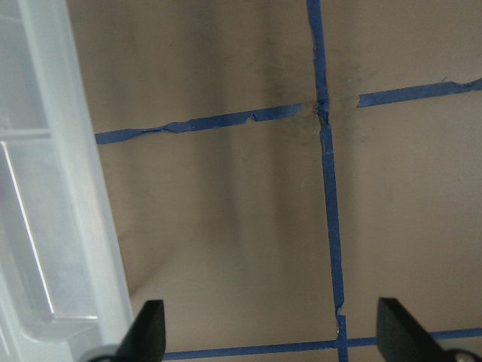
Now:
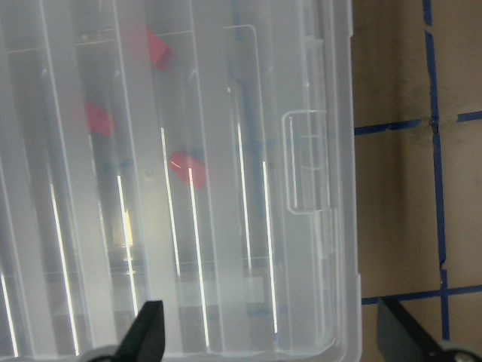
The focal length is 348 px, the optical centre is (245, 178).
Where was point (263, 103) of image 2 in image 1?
out of view
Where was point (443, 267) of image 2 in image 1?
[341, 312]
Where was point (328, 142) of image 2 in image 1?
out of view
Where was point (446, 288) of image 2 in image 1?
[346, 338]
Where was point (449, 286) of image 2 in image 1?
[349, 336]
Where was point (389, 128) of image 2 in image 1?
[251, 119]
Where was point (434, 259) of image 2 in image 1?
[327, 302]
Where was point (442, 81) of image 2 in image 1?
[333, 40]
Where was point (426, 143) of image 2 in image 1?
[310, 141]
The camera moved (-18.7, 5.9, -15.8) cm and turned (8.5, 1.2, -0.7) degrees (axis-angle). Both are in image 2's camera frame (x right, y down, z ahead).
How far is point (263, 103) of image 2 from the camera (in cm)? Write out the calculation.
In image 1: out of view, so can't triangulate
Estimated depth ≈ 27.6 cm
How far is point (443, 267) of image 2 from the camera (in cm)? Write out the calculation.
In image 1: (341, 312)
Lens distortion: small
Without the rotation = (341, 312) rotated by (-8.5, -1.2, 0.7) degrees = (338, 376)
Shift in y = 376 - 267 = 109 px
Pixels from centre = 376 - 178 = 198 px
Depth = (focal length * move down - pixels from centre * move ahead) / shift = (348 * 5.9 - 198 * (-15.8)) / 109 = (2053.2 - (-3128.4)) / 109 = 5181.6 / 109 = 47.5 cm
